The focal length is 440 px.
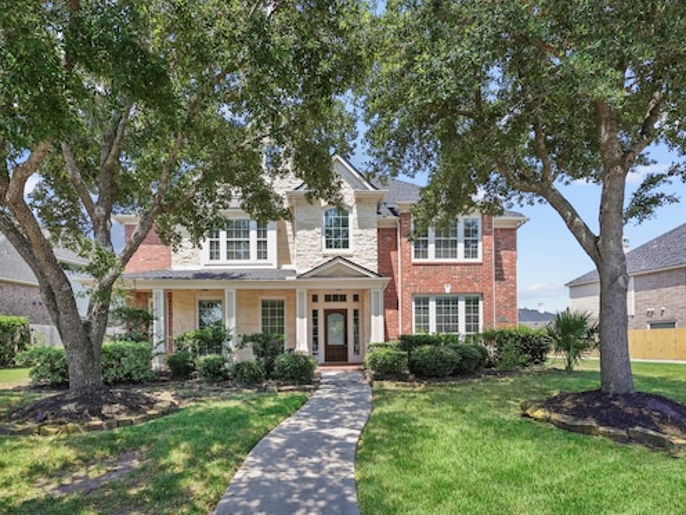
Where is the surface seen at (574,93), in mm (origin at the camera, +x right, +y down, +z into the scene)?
(3487, -2469, 6717)

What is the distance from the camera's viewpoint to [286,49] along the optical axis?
7.37 metres

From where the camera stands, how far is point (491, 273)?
55.9 feet

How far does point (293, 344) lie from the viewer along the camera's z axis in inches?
660

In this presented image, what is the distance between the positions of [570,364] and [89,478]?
12.7 m

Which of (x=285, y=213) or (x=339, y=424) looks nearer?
(x=339, y=424)

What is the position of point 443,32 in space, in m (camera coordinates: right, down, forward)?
(1.65, -3.72, 7.34)

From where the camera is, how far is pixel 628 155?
779cm

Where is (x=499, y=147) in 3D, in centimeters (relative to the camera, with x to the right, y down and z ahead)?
(285, -200, 807)

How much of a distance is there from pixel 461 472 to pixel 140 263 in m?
15.7

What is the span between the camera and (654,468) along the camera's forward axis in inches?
199

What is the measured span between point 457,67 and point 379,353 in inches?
284

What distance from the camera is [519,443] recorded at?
5.99 meters

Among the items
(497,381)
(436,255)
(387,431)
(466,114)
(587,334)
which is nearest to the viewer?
(387,431)

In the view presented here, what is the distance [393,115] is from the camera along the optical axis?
7.98 meters

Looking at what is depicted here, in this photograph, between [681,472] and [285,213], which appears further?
[285,213]

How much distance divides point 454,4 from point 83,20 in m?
5.49

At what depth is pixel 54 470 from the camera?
5.13 meters

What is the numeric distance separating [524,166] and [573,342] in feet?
22.0

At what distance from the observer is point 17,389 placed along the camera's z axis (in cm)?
1067

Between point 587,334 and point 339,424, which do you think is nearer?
point 339,424

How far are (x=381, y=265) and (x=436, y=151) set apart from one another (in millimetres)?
8104

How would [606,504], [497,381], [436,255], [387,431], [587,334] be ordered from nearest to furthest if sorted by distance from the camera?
[606,504] < [387,431] < [497,381] < [587,334] < [436,255]
